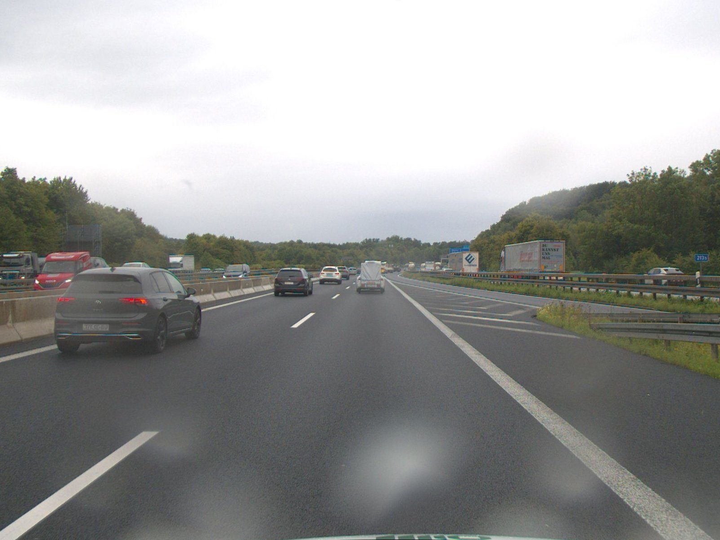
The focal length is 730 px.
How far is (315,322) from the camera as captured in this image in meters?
20.6

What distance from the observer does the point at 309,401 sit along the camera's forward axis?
8414mm

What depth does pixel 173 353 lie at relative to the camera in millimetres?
13241

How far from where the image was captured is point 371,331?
17625 millimetres

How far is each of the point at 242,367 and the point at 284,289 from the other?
26.6m

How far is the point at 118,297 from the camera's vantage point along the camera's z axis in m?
11.6

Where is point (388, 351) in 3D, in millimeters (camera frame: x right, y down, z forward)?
(523, 1430, 13426)

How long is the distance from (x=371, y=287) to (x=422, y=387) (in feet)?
116

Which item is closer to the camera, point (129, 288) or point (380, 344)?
point (129, 288)

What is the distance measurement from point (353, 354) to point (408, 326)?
6283 mm

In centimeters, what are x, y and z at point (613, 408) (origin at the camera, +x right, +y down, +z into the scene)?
(282, 147, 798)

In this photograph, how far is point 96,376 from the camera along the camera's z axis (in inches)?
419

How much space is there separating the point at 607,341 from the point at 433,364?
5.91m

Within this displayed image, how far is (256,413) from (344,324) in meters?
12.0

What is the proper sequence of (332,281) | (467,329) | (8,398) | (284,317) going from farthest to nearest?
(332,281) > (284,317) > (467,329) > (8,398)

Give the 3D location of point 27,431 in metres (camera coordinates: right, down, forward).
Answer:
(-3.10, 1.44, 6.96)

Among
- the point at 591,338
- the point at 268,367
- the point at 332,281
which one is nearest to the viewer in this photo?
the point at 268,367

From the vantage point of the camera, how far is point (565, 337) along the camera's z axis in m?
16.2

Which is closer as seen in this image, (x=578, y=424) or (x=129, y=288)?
(x=578, y=424)

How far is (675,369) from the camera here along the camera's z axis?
1113 cm

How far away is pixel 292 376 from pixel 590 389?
4.05 metres

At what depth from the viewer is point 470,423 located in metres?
7.13
